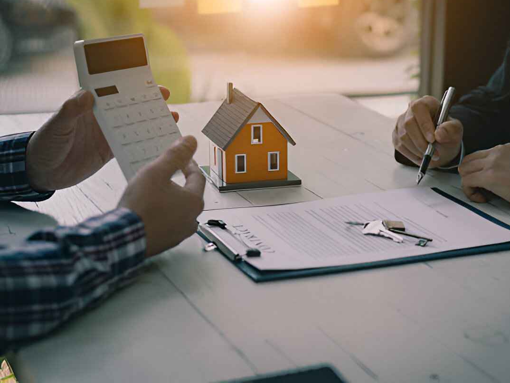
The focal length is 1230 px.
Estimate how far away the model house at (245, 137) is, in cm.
154.7
